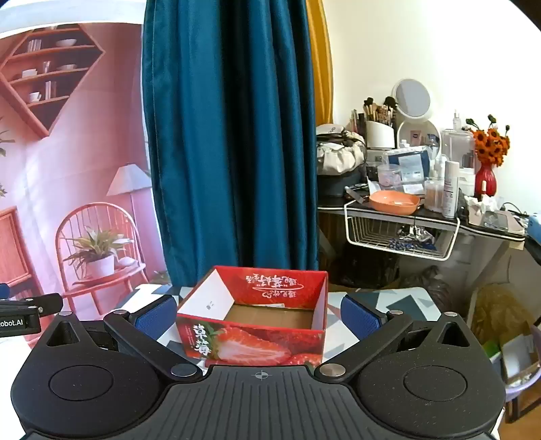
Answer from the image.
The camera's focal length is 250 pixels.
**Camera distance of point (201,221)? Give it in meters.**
~0.702 m

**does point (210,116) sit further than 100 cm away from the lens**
no

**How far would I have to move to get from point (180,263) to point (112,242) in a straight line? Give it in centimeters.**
~45.4 cm

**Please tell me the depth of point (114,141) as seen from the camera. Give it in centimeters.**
~93.0 cm

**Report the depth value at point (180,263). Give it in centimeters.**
~81.4 cm

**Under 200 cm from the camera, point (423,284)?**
yes

